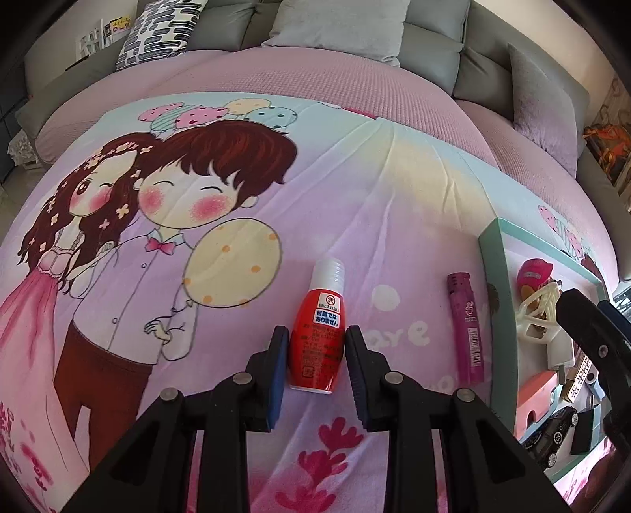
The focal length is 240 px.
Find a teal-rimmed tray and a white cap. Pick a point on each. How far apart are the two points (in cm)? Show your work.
Teal-rimmed tray: pixel (497, 300), depth ≈ 14.2 cm
White cap: pixel (328, 276), depth ≈ 13.5 cm
Gap across the image ≈ 13.0 cm
Depth gap = 14.2 − 13.5 = 0.7 cm
Total distance = √(gap across the image² + depth gap²) = √(13.0² + 0.7²) = 13.0 cm
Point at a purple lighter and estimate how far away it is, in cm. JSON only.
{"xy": [466, 327], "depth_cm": 13.6}
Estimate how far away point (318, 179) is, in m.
0.184
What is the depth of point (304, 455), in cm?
9.8
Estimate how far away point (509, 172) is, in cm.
34.3
